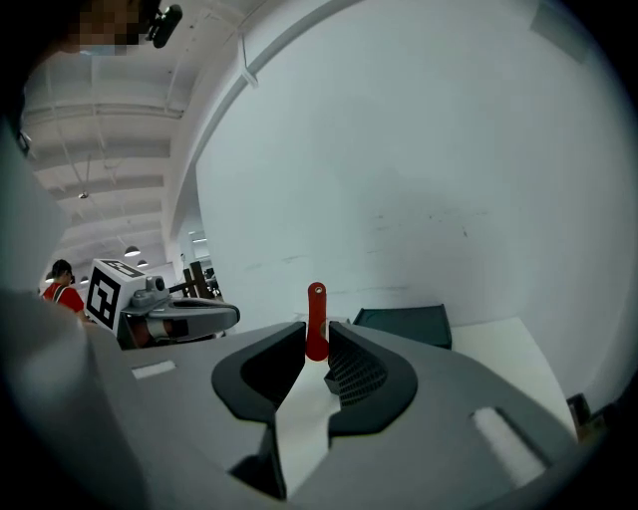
I want to know how far the spot at pixel [308, 276] is from the camera. Answer in inches. Just the number. 21.7
I want to know how far the spot at pixel [189, 318] is from the camera. Answer in inches. Just the number. 4.8
I want to know how far the spot at pixel [236, 144] is from the camera. Answer in inches. Just the number. 25.7
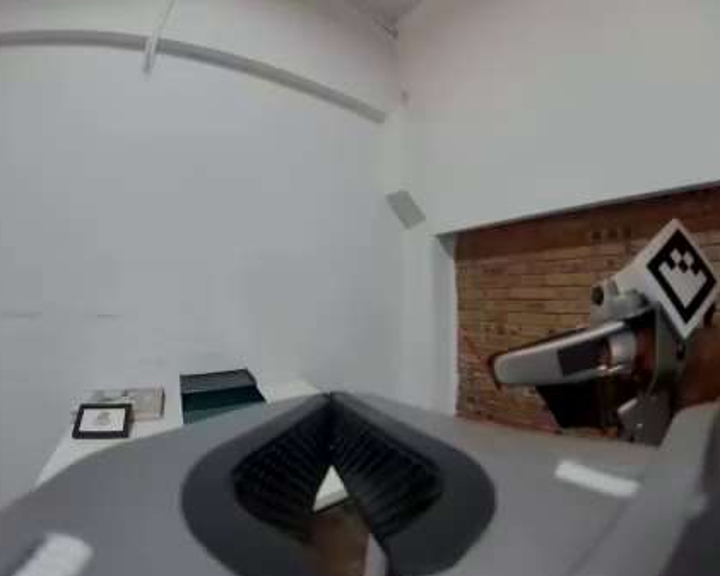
I want to know how far the spot at pixel [262, 248] is from the camera. Answer in inches. Just the number. 36.3
I want to know how far the spot at pixel [409, 347] is from the camera. Answer in inches. Just the number. 55.8
I want to know how far the spot at pixel [418, 57] is from the camera. Answer in inches. Just the number. 52.2
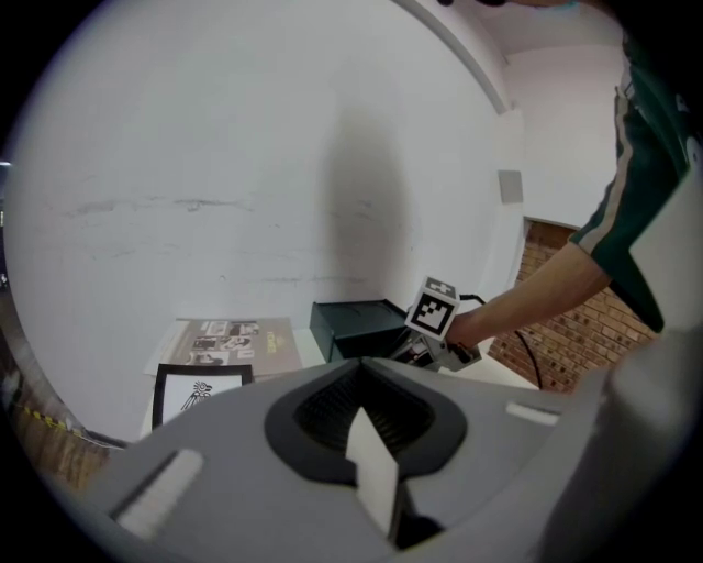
I want to know how far the spot at pixel [223, 361] is from the camera. Answer in inches. Just the number. 8.4
I want to know how far the spot at pixel [414, 276] is from the camera. Answer in inches. Just the number. 22.3
I want to know how far the spot at pixel [260, 162] is from the camera. Answer in inches. Just the number. 10.1
